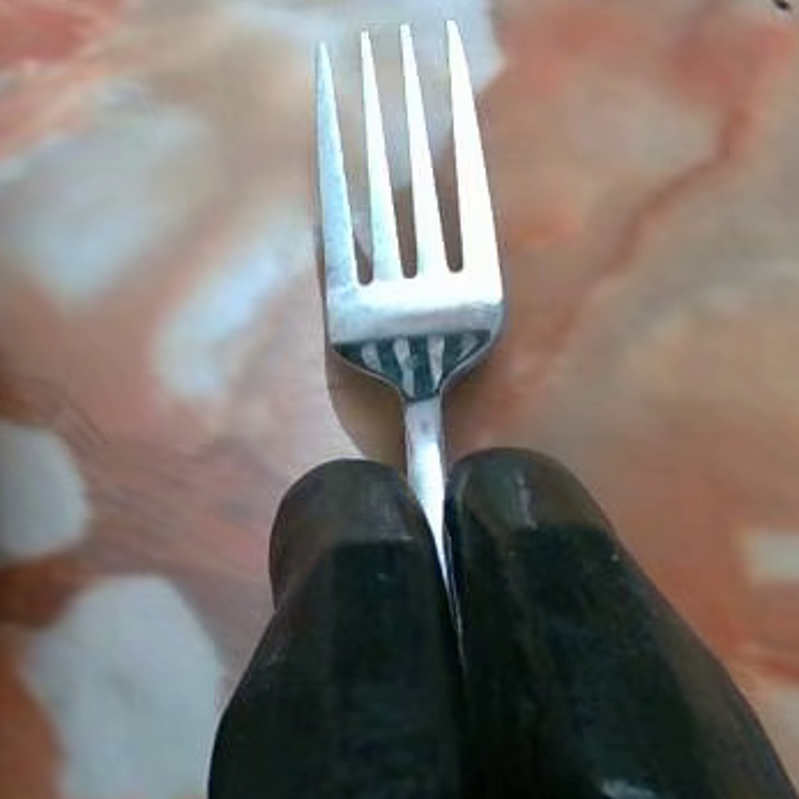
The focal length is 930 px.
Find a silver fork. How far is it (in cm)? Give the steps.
Pixel: (417, 330)
Edge pixels: (324, 303), (504, 294)
Span in pixels = √((504 - 324)² + (303 - 294)²) = 180 px
True span ≈ 2.5 cm
Distance = focal length · true span / span in pixels = 930 · 2.5 / 180 = 12.9 cm
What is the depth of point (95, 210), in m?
0.14
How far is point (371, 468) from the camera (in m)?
0.10
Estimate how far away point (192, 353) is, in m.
0.13
